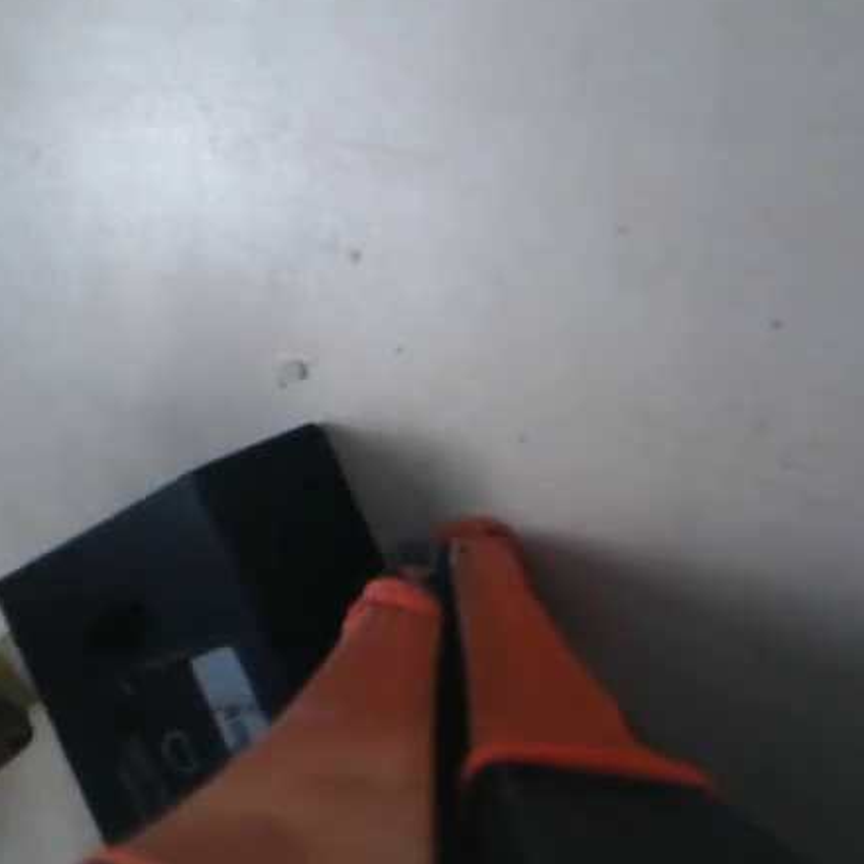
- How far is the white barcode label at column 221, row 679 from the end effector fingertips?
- It's 3 centimeters.
